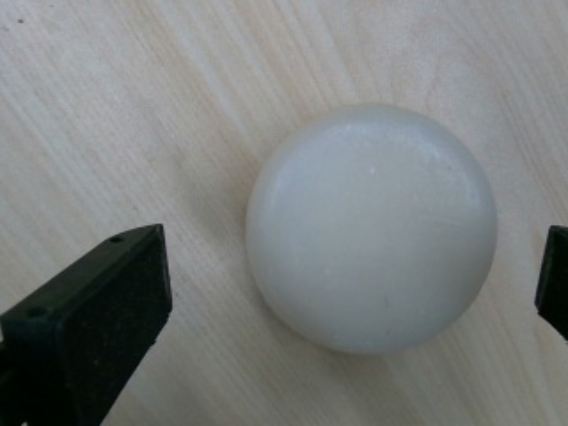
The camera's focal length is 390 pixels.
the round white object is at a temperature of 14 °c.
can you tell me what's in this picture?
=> a smooth, round, whitish object sits on a light wood-grain surface, with two dark gripper fingers at the edges of the view.
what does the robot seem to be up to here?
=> lining up to grasp something
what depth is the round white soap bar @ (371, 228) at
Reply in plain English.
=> The round white soap bar @ (371, 228) has a depth from the camera of 9.3 centimeters.
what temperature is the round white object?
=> it's at 14 °c.
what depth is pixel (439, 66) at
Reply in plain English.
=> Pixel (439, 66) lies at roughly 11.9 centimeters from the camera.
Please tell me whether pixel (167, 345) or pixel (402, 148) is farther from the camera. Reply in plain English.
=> Of pixel (167, 345) and pixel (402, 148), the one with the larger depth is pixel (167, 345).
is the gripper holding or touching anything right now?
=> no, the gripper is open and isn't touching anything.
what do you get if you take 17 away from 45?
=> 45 minus 17 is 28.
